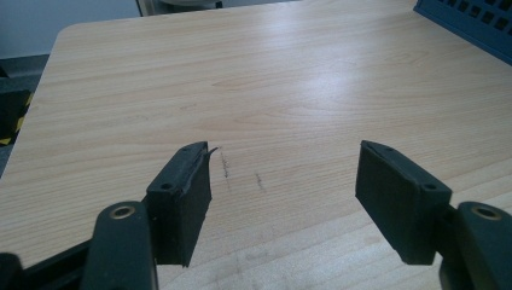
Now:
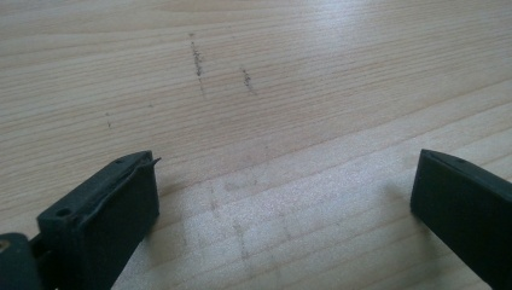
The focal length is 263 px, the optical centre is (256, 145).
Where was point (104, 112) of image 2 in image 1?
hidden
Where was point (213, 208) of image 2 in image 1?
[238, 272]
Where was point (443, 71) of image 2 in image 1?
hidden
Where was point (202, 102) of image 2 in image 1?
[229, 196]
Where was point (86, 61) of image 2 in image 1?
[149, 164]
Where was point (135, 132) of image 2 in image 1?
hidden
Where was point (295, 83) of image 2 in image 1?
[291, 184]
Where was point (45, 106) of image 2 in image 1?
[121, 196]
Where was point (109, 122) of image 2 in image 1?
hidden
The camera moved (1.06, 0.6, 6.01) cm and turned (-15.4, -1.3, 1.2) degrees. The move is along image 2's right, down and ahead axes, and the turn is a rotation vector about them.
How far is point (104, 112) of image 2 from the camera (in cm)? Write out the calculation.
In image 1: hidden, so can't triangulate
Depth by eye ≈ 11.5 cm
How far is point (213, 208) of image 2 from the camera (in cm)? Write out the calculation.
In image 1: (238, 272)
Lens distortion: small
With the camera's turn undone = (238, 272) rotated by (15.4, 1.3, -1.2) degrees = (247, 193)
Shift in x = 247 − 213 = 34 px
Pixels from centre = 247 − 256 = -9 px
Depth = (focal length × move right − pixels from centre × move ahead) ÷ shift = (263 × 1.06 − (-9) × 6.01) ÷ 34 = (278.78 − (-54.09)) ÷ 34 = 332.87 ÷ 34 = 9.8 cm
